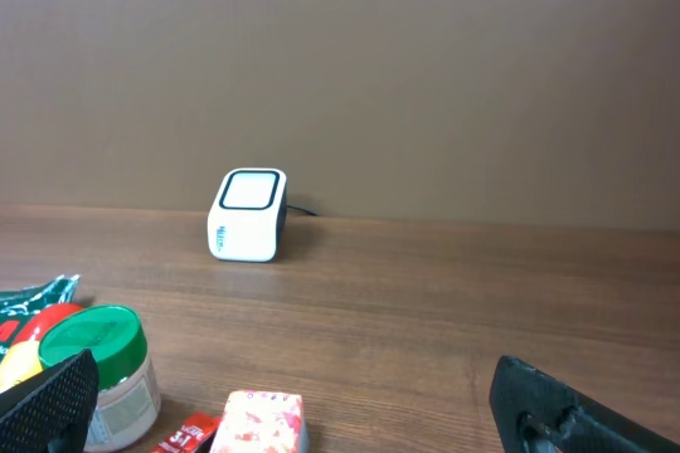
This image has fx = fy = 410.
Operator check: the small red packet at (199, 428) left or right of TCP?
Left
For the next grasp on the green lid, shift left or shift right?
Left
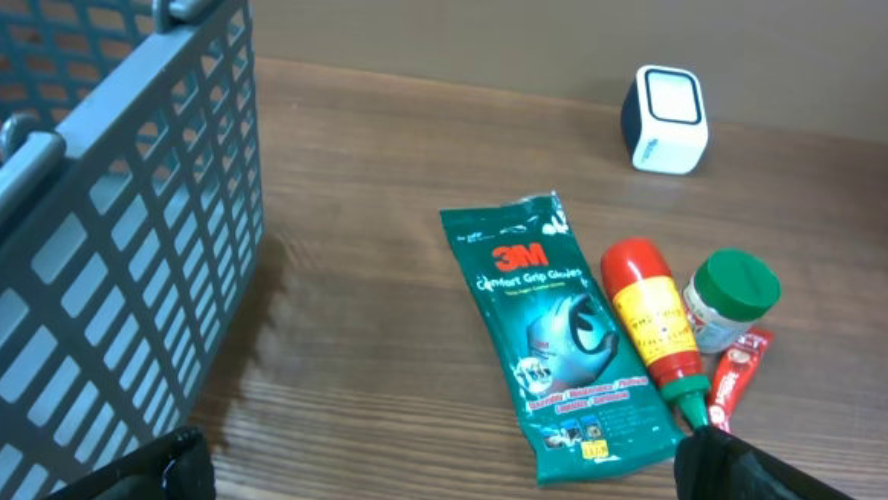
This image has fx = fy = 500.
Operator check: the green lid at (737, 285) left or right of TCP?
Right
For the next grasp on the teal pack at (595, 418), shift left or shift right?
Right
